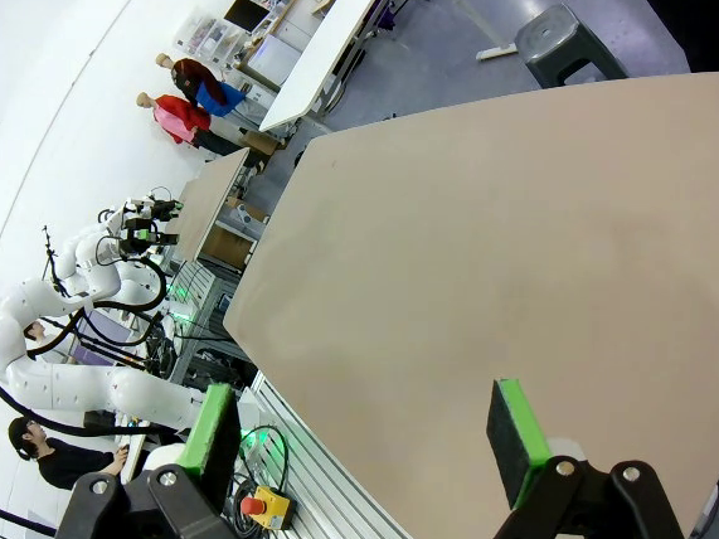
From the lens, pixel (470, 513) is about 412 mm away.
For the dark stool located at (562, 37) versus pixel (134, 380), closer to the camera is pixel (134, 380).
The camera depth at pixel (22, 255) is 3574 mm.
Measured from the camera, the closer of pixel (102, 110) and pixel (249, 275) is pixel (249, 275).
When pixel (505, 339) and pixel (322, 360) are compared by distance to the camera, the closer is pixel (505, 339).
The dark stool located at (562, 37) and pixel (22, 255) are 4595 mm apart.
distance from pixel (134, 380) to pixel (249, 275) is roughly 429 mm
